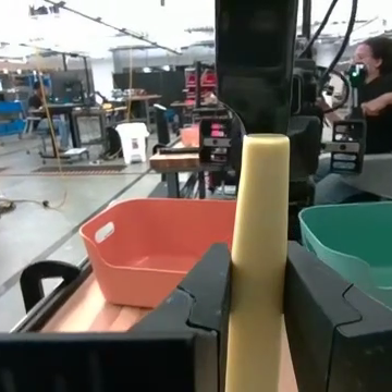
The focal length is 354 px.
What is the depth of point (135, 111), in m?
5.548
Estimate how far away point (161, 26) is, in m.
5.058
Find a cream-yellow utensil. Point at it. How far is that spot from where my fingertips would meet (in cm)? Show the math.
Where the fingertips would meet: pixel (253, 260), depth ~ 11.0 cm
Cream-yellow utensil: pixel (261, 251), depth ~ 8.9 cm
Forward = object depth - fingertip depth = 8.9 - 11.0 = -2.1 cm
Right of the fingertips ~ 0.0 cm
Down from the fingertips ~ -0.6 cm
Distance = sqrt(forward**2 + right**2 + down**2) = sqrt((-2.1)**2 + 0.0**2 + (-0.6)**2) = 2.2 cm
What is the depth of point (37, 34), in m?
5.020
